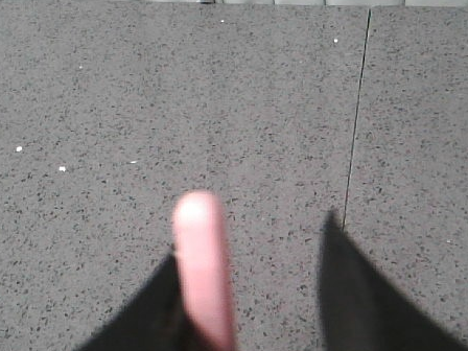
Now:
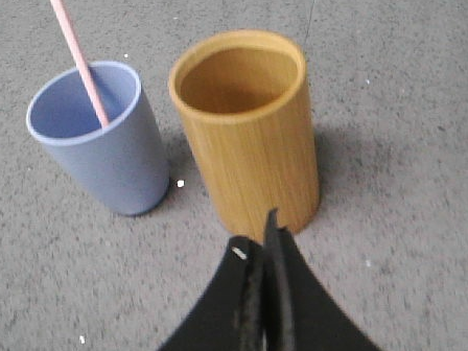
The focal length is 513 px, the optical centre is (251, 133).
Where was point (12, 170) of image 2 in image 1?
out of view
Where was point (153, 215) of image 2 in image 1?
out of view
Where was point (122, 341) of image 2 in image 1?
out of view
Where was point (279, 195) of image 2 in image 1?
out of view
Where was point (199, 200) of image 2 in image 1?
out of view
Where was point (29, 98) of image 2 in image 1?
out of view
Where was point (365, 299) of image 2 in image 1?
out of view
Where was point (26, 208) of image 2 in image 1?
out of view
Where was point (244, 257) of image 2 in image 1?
on the gripper
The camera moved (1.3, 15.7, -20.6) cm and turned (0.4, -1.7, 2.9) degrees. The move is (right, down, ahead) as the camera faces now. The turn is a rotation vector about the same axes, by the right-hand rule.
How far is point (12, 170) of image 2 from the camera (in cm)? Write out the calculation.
Same point in image 1: out of view, so can't triangulate
Estimated depth: about 46.1 cm
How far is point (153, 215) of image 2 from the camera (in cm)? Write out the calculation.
Same point in image 1: out of view, so can't triangulate
Estimated depth: about 40.0 cm
